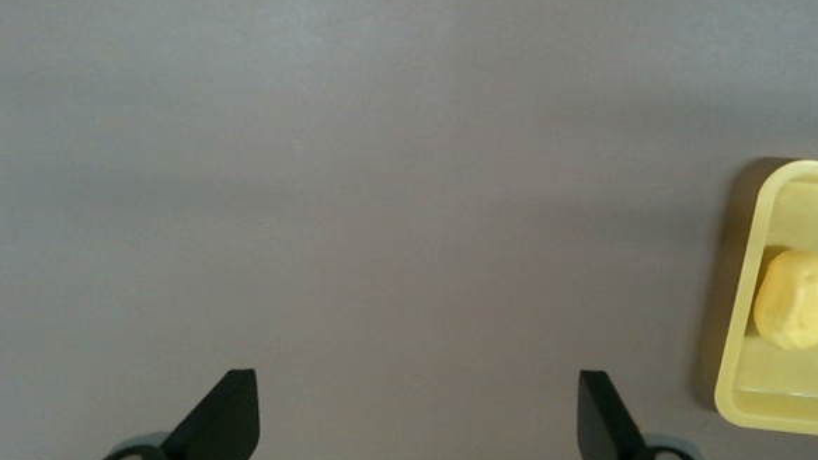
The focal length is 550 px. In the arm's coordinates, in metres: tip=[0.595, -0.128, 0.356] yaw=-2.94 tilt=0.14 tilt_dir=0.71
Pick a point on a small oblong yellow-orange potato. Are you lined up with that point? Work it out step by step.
Small oblong yellow-orange potato: pixel (803, 286)
Going straight down, the gripper lands at: (486, 209)
Error right in the image ≈ 0.270 m
Error up in the image ≈ -0.062 m
Image right, in the arm's axes = (cos(yaw), sin(yaw)) = (cos(-2.94), sin(-2.94)) = (-0.980, -0.200)
Image up, in the arm's axes = (-sin(yaw), cos(yaw)) = (0.200, -0.980)
Move = error right × image right + error up × image up = 0.270 × (-0.980, -0.200) + (-0.062) × (0.200, -0.980) = (-0.277, 0.007) m
Goal = tip + move = (0.595, -0.128) + (-0.277, 0.007) = (0.318, -0.121) m
Distance to move = √((-0.277)² + 0.007²) = 0.277 m
Lined up (within 0.02 m)? 0.277 ≥ 0.02, so no
